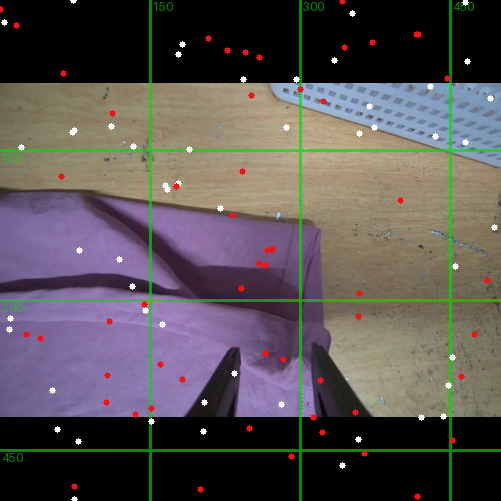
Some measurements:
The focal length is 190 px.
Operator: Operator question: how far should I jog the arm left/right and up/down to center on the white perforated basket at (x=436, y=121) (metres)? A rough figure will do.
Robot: I'd say 0.14 m right and 0.11 m up.
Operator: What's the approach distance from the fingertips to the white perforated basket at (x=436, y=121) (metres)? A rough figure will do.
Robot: Estimated 0.13 m.
